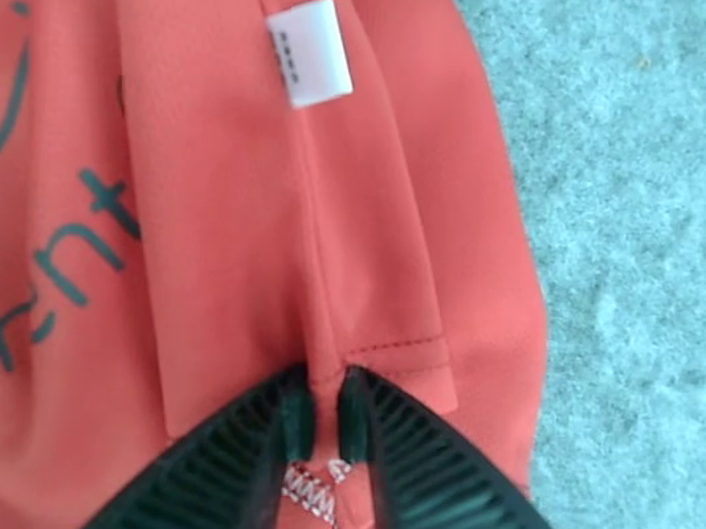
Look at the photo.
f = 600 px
From the camera's point of view, is the point at (681, 316) or the point at (506, 236) farther away? Reply in plain English. In this photo, of the point at (506, 236) and the point at (681, 316), the more distant one is the point at (681, 316).
What depth does the camera see the point at (141, 138) at? Reply in plain English. The camera is separated from the point at (141, 138) by 13 centimetres.
i need the depth for the point at (172, 344)
Reply in plain English. The point at (172, 344) is at a depth of 13 centimetres.
Say whether the point at (199, 48) is located less than 30 centimetres from the camera that shot this. (yes/no) Yes.
From this vantage point, how far off is the point at (407, 54)? Reply in plain English. In camera coordinates, the point at (407, 54) has a depth of 14 centimetres.
In this picture, how far from the camera is the point at (429, 66)? Reply in plain English. From where the picture was taken, the point at (429, 66) is about 14 centimetres away.
